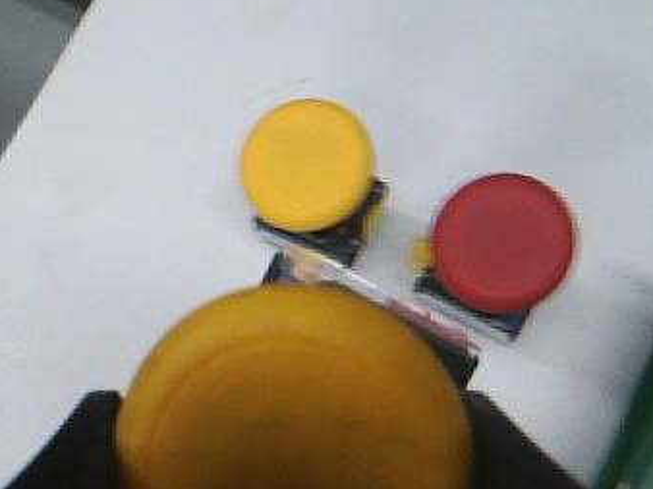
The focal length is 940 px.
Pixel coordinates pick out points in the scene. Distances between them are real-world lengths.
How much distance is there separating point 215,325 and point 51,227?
25.5 cm

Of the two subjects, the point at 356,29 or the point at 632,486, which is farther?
the point at 356,29

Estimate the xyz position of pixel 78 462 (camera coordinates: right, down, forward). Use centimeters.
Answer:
(-2.6, 2.3, 9.8)

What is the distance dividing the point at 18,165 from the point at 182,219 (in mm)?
67

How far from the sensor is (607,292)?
1.062 ft

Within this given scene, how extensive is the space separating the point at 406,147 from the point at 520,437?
239 mm

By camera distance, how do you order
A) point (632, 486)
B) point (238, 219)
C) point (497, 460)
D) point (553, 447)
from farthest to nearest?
point (238, 219) → point (553, 447) → point (632, 486) → point (497, 460)

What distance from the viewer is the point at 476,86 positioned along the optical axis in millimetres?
343

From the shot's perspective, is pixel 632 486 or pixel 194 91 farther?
pixel 194 91

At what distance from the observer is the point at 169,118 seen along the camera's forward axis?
0.349 metres

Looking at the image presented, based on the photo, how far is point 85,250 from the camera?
0.341m

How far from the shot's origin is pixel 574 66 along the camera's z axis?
342 mm

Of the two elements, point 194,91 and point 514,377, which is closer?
point 514,377

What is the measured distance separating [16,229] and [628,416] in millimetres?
219

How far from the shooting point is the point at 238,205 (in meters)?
0.341

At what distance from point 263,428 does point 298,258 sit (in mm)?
229

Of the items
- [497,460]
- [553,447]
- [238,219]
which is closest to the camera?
[497,460]

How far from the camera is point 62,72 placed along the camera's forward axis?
1.169ft

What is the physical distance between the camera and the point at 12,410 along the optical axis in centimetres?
33.0

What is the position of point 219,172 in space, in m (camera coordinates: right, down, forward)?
(-0.039, -0.026, 0.344)

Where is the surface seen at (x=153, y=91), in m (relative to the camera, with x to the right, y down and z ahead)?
(-0.065, -0.057, 0.352)

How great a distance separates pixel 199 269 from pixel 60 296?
52mm

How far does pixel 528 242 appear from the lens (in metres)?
0.254
